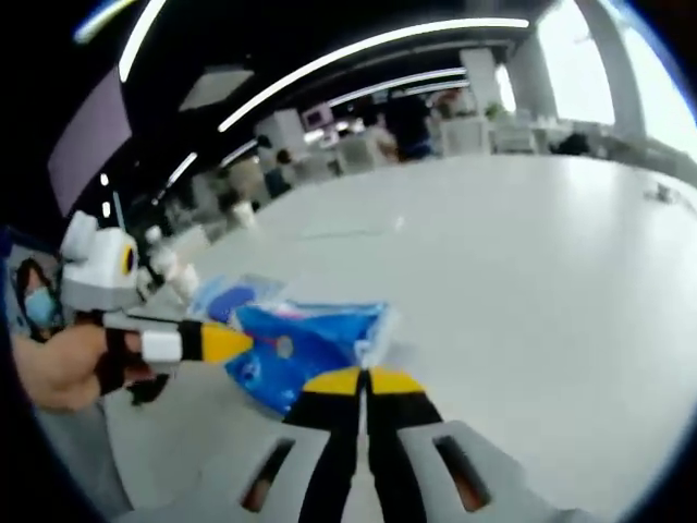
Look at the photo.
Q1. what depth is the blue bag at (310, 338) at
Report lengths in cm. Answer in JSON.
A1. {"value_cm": 16}

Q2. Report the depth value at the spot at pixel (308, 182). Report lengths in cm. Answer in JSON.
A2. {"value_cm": 278}

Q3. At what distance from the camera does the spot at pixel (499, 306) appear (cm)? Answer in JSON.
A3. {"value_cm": 19}

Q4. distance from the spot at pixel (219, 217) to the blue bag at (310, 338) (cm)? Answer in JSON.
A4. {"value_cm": 497}

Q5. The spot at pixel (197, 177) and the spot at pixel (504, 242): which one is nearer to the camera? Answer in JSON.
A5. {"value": "spot at pixel (504, 242)"}

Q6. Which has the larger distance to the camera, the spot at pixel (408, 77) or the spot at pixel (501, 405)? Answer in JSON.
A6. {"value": "spot at pixel (408, 77)"}

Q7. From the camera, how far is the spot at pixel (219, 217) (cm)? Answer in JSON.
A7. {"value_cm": 409}

